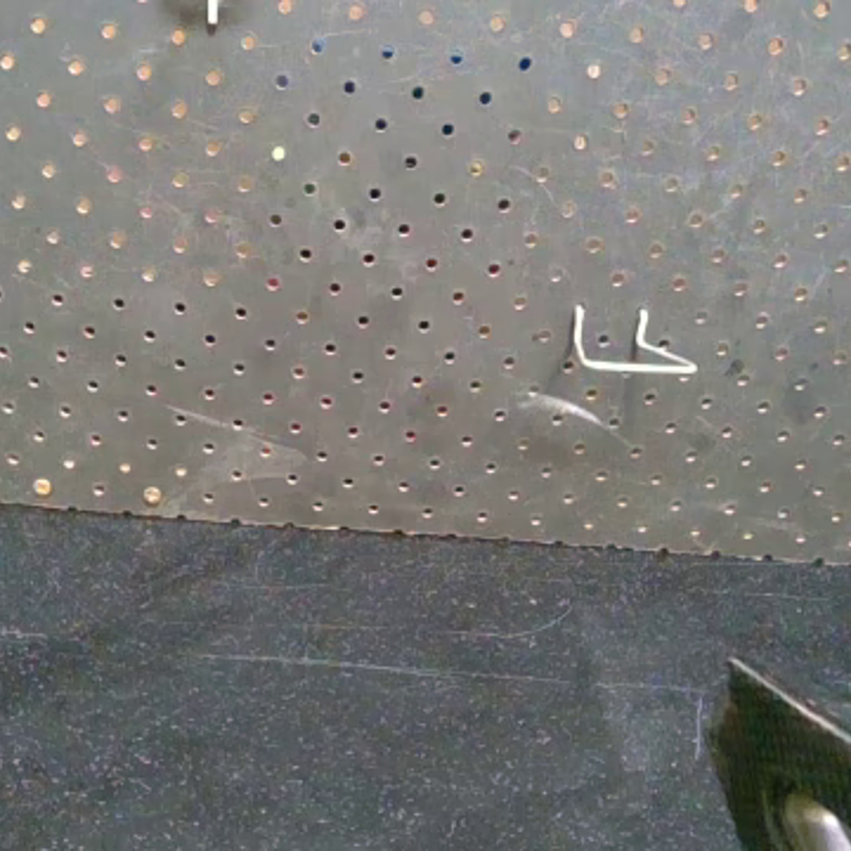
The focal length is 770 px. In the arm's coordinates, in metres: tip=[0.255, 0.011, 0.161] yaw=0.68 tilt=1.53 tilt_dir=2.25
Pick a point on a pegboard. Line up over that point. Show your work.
Pegboard: at (86, 256)
Where the gripper would land: below the image
Gap right in the image: about -0.112 m
Gap up in the image: about 0.234 m
Image right, in the arm's axes = (cos(yaw), sin(yaw)) = (cos(0.68), sin(0.68)) = (0.778, 0.629)
Image up, in the arm's axes = (-sin(yaw), cos(yaw)) = (-0.629, 0.778)
Move = gap right * image right + gap up * image up = -0.112 * (0.778, 0.629) + 0.234 * (-0.629, 0.778) = (-0.234, 0.112) m
New position = tip + move = (0.255, 0.011) + (-0.234, 0.112) = (0.021, 0.123) m
Distance to move = sqrt((-0.234)^2 + 0.112^2) = 0.259 m
Lined up to begin with (within 0.02 m)? 0.259 >= 0.02, so no
